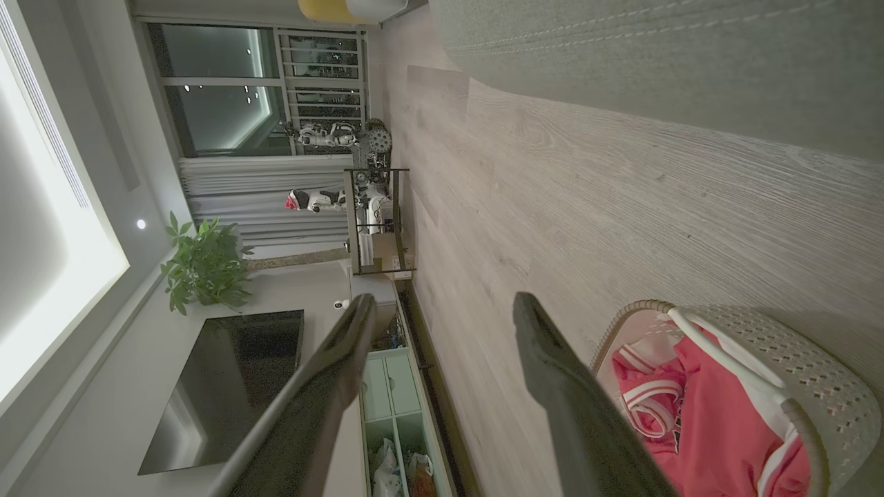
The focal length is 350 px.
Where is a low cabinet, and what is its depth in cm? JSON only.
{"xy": [391, 386], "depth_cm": 190.4}
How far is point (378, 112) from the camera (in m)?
3.76
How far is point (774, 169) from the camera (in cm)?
37.7
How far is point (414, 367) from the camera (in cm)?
204.1
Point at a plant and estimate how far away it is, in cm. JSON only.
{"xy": [203, 266], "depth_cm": 331.1}
